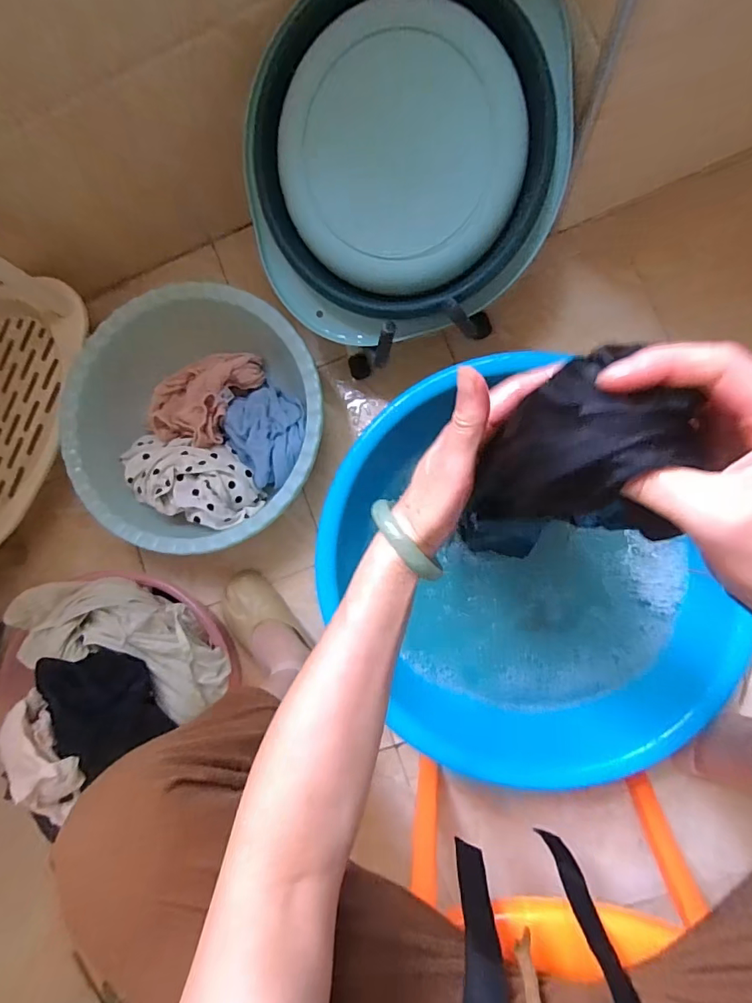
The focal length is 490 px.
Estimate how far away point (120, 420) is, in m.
0.68
